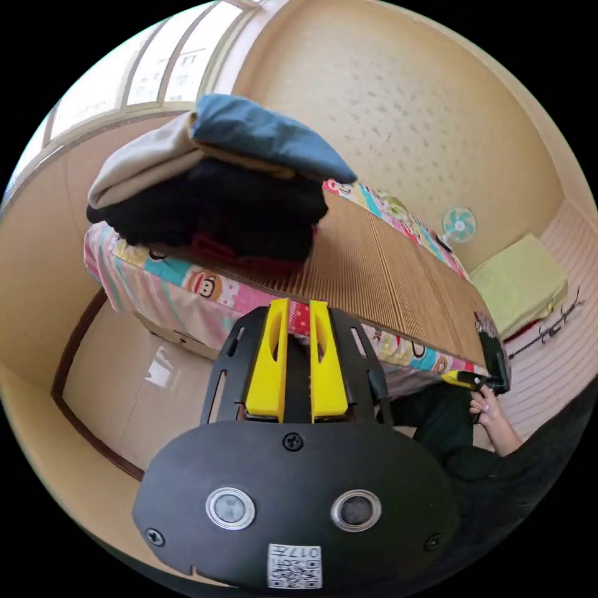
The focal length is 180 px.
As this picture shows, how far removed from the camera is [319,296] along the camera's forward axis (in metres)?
0.34

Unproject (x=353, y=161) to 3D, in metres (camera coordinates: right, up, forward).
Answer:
(0.408, 1.147, 1.087)

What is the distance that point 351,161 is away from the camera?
42.91 inches

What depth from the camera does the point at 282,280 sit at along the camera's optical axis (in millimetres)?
322

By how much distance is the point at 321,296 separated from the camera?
1.117 feet

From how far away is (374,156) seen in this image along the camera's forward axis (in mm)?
1012

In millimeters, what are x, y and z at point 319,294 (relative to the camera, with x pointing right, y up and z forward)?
(34, 22, 342)

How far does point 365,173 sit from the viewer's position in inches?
44.79

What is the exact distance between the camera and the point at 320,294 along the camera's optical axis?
34.2 centimetres

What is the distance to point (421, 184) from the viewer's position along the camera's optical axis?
41.64 inches

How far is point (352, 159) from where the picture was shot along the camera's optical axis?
1072mm

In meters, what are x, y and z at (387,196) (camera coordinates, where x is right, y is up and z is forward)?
(0.659, 0.847, 1.118)
